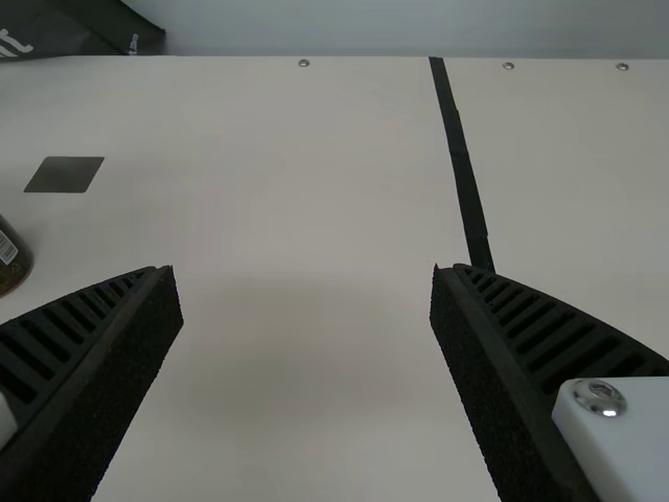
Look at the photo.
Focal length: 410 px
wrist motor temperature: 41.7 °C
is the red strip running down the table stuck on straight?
The strip is black, not red.
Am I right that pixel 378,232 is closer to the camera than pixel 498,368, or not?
Nope.
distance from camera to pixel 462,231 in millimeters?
348 mm.
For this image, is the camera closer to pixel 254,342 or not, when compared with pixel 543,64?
Yep.
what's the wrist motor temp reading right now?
The wrist motor temperature reads 41.7 °C.
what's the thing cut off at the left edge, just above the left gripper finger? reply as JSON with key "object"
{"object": "brown bottle or jar with a white label"}
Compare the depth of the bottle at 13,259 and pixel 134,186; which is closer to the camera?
The bottle at 13,259.
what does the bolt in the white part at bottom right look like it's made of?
It looks like shiny metal, probably steel.
